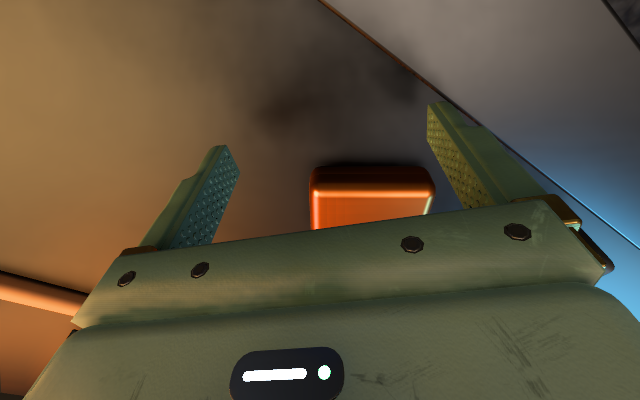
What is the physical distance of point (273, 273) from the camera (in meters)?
0.062

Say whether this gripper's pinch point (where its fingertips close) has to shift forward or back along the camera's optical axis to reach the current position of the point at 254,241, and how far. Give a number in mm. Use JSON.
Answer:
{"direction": "back", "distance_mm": 79}

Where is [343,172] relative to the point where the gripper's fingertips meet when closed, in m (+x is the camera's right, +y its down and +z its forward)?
(0.013, 0.014, 0.032)

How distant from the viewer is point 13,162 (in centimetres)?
19.7

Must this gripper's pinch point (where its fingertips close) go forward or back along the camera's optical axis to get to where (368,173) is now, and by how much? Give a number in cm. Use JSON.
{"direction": "forward", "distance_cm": 3.0}

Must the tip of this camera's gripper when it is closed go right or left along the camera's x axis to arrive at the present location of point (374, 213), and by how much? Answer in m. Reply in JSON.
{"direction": "right", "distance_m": 0.033}

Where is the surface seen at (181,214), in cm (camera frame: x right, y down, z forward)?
(-5.5, 0.6, 11.0)

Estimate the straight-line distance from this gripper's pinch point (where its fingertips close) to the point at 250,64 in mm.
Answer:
59

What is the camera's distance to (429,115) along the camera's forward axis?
132mm

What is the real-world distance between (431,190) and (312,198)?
0.244ft

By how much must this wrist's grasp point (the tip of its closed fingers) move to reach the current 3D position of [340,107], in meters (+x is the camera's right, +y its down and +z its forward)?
(0.010, -0.024, 0.016)

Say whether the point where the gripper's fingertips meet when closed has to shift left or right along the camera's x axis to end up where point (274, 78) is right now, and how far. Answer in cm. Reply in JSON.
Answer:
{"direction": "left", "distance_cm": 2.8}

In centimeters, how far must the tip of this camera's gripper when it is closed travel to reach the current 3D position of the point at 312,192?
3.8

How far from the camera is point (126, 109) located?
0.554ft

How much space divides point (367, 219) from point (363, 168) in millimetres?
34

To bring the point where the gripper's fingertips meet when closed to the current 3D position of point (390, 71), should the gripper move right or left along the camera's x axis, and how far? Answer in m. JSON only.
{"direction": "right", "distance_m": 0.036}

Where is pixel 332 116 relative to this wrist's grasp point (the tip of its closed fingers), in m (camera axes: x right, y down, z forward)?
(0.005, -0.020, 0.020)

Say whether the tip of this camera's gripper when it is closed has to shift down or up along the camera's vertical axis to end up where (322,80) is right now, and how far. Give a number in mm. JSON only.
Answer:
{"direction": "up", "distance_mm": 36}

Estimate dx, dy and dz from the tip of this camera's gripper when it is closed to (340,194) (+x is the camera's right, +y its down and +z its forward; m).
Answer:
(0.010, 0.028, 0.023)

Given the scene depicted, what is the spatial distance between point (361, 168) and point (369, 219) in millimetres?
35
